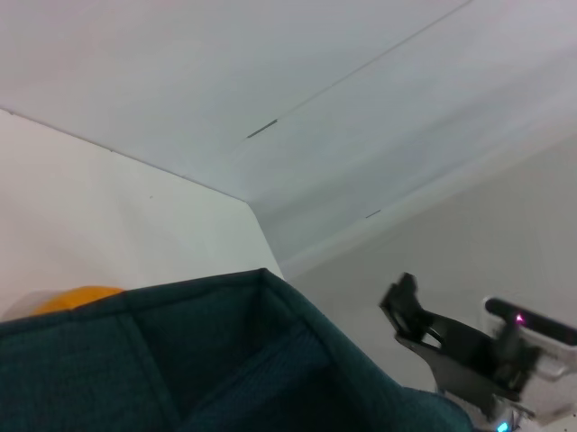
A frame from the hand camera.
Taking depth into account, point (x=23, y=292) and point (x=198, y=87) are 9.7 inches apart.
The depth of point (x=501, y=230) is 58.0 inches.
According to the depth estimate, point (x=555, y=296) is 56.8 inches from the camera.
